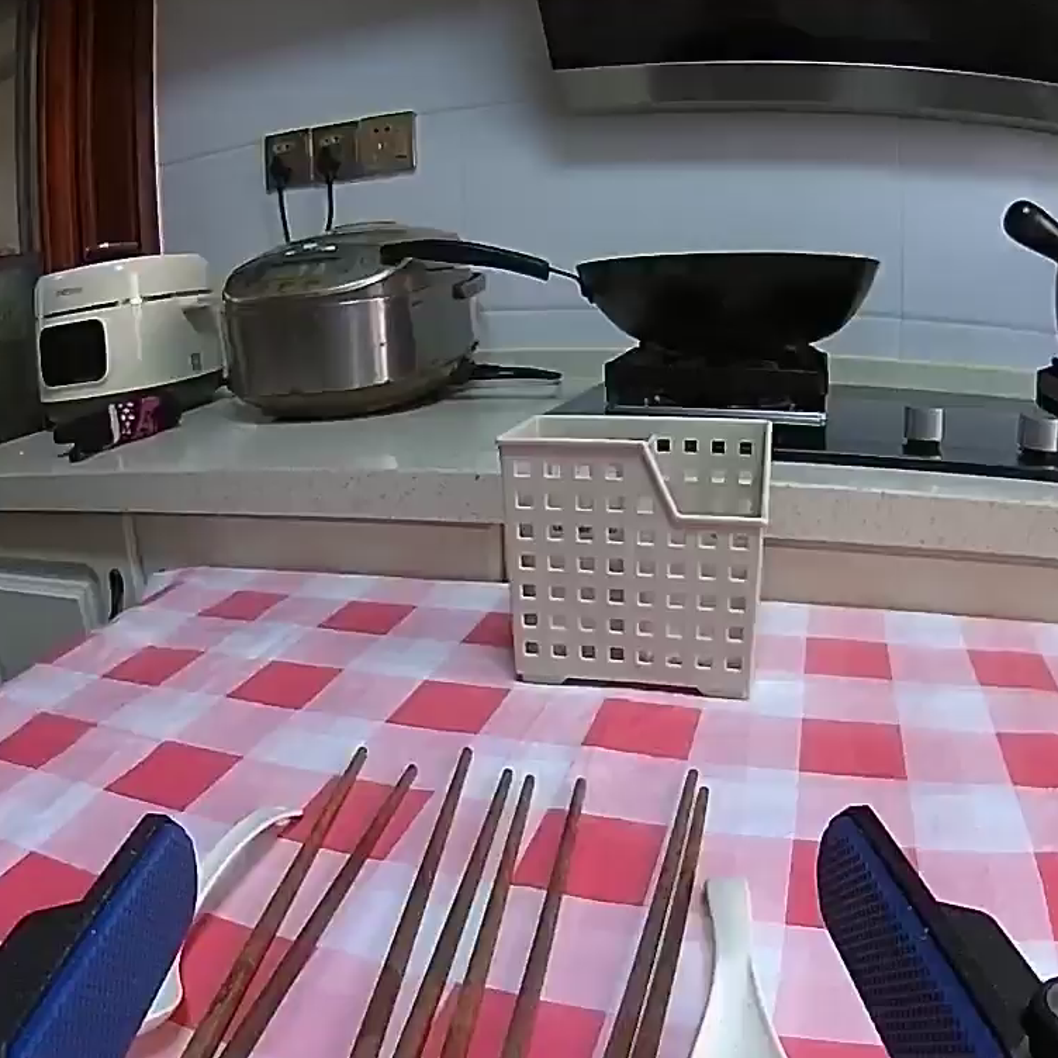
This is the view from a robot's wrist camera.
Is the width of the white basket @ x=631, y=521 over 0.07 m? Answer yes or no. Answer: yes
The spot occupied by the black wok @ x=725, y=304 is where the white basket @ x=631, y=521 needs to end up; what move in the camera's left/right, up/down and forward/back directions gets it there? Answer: right: 0.127 m, up: 0.219 m and forward: 0.263 m
